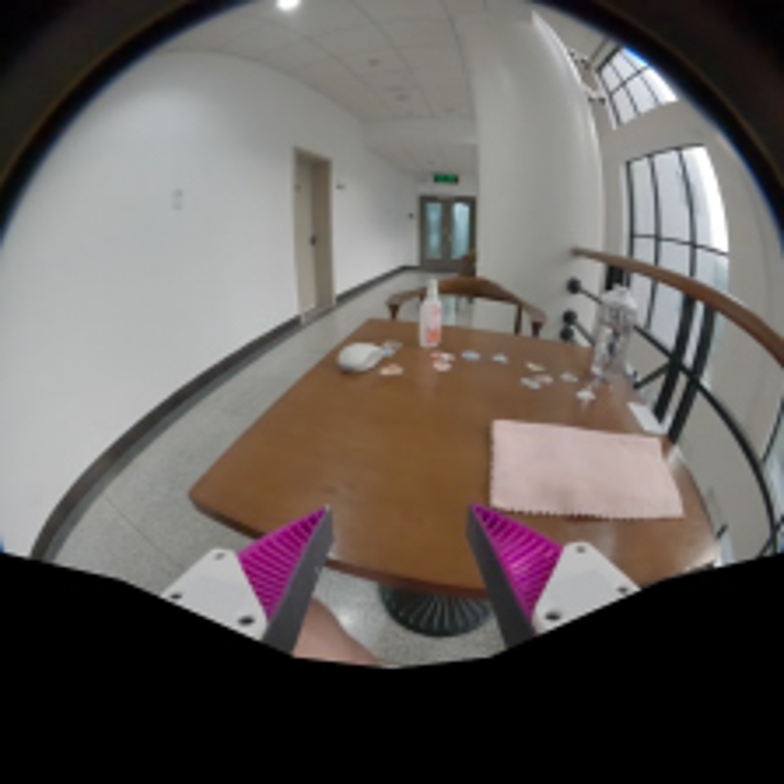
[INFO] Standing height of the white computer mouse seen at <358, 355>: 3.9 centimetres
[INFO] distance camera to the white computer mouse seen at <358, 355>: 57.2 centimetres
